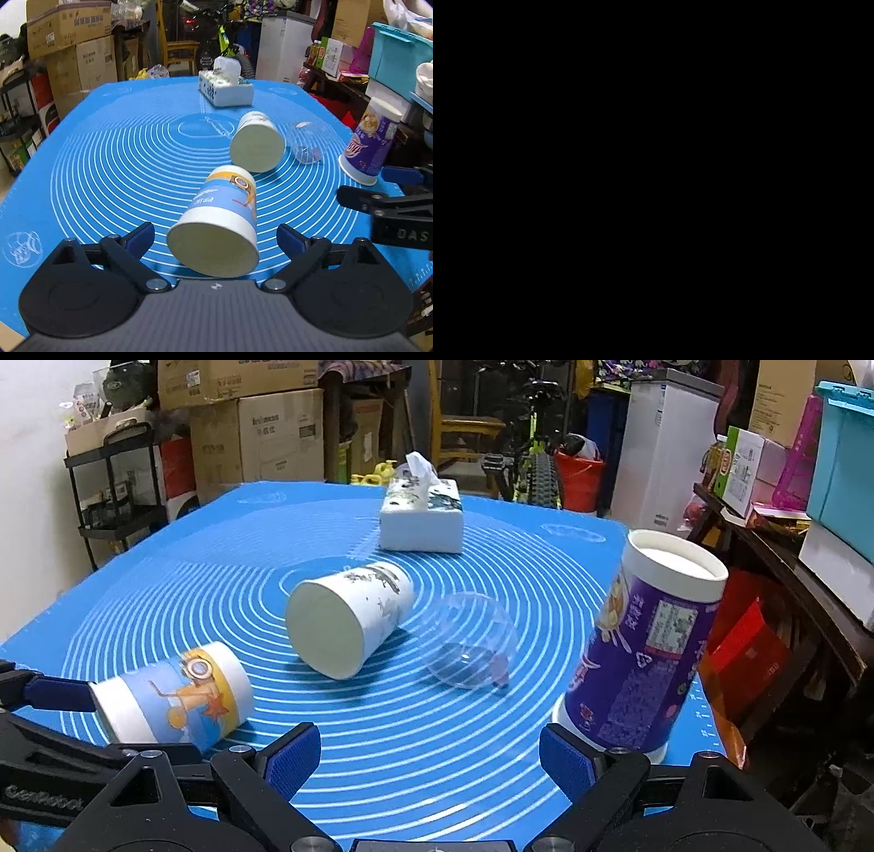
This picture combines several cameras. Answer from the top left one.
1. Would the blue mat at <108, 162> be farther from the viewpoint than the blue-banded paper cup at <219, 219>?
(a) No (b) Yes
b
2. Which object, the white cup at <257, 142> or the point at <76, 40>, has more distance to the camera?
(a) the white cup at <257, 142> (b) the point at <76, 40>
b
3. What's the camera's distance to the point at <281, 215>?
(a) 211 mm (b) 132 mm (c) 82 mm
a
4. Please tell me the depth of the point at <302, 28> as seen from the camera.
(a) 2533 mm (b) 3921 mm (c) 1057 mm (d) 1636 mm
c
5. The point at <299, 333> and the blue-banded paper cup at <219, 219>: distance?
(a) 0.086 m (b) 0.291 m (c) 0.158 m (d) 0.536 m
a
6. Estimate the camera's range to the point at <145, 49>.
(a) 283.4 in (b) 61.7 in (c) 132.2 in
b
